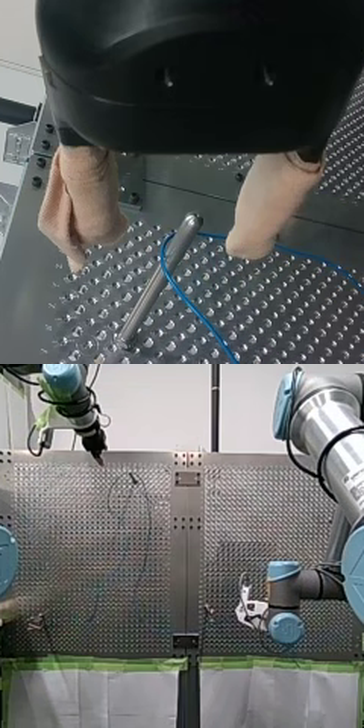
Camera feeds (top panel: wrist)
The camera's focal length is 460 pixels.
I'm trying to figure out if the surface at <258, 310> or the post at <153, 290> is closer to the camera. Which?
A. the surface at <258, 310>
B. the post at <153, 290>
B
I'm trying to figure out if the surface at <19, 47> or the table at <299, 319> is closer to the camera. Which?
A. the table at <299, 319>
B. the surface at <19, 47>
A
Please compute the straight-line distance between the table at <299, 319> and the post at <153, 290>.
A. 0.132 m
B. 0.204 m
B
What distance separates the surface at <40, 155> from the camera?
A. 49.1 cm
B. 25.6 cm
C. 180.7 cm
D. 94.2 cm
A
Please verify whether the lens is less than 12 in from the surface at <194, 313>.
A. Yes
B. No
B
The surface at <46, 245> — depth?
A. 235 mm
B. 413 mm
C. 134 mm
B
